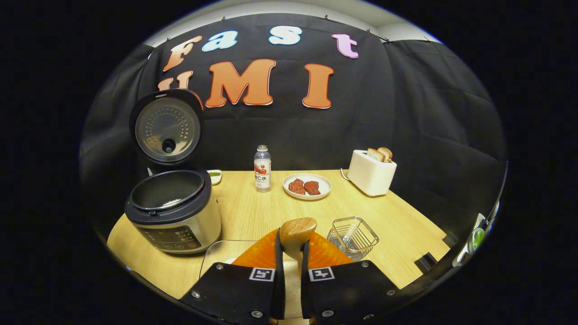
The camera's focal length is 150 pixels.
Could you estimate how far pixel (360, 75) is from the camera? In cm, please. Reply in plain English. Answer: Along the camera's viewing axis, pixel (360, 75) is 63.6 cm out.
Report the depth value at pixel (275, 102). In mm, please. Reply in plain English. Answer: The camera is separated from pixel (275, 102) by 673 mm.
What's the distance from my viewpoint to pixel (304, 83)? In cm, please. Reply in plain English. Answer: The distance from the camera to pixel (304, 83) is 64.5 cm.
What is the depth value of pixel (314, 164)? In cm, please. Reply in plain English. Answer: Pixel (314, 164) lies at roughly 83.9 cm from the camera.
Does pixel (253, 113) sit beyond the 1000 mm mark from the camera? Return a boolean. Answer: False
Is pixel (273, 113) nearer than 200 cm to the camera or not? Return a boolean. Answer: True
